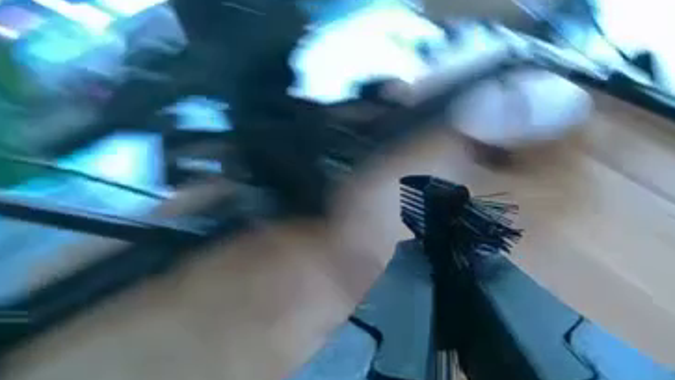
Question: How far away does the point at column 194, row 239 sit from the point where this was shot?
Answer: 71.2 centimeters

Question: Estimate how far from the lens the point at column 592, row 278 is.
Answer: 46.5 centimeters

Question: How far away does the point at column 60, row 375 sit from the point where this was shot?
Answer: 61.7 centimeters

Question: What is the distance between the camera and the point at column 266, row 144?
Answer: 66.1 centimeters

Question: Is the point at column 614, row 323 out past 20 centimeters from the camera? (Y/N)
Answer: Y

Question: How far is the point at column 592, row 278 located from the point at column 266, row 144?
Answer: 36.1 centimeters

